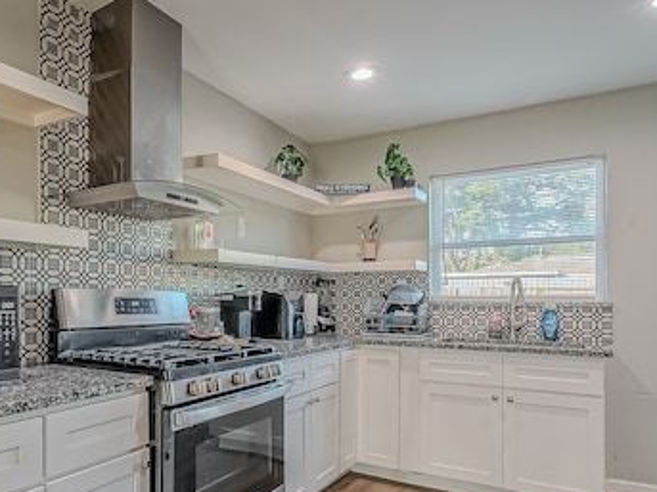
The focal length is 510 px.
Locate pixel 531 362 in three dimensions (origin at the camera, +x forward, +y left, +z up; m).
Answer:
(2.96, -1.08, -0.66)

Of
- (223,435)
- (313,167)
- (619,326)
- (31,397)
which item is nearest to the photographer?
(31,397)

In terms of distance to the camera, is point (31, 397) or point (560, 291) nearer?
point (31, 397)

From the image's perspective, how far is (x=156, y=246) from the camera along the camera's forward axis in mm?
2549

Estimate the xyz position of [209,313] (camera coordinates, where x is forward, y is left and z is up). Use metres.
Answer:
(2.85, 0.69, -0.39)

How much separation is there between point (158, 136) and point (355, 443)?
7.16ft

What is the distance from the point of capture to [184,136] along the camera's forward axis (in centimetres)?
285

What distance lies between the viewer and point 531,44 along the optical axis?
2.87 m

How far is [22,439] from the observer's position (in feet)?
3.98

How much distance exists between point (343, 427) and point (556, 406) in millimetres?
1152

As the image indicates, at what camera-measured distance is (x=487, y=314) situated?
3.62 metres

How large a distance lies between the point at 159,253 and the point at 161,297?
25 centimetres

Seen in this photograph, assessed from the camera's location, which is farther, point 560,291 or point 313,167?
point 313,167

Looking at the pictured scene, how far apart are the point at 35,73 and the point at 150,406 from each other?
1.41 metres

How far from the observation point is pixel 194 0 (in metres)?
2.27

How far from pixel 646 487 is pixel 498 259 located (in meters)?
1.61

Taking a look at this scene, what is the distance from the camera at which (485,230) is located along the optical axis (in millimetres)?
3770

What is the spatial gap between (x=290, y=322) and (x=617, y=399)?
2042 millimetres

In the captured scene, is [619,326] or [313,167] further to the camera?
[313,167]

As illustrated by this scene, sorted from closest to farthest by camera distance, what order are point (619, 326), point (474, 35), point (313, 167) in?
point (474, 35) → point (619, 326) → point (313, 167)

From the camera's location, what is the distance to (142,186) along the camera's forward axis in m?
1.91

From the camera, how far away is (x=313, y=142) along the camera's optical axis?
429 centimetres

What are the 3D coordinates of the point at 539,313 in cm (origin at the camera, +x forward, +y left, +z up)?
(354, -132, -46)
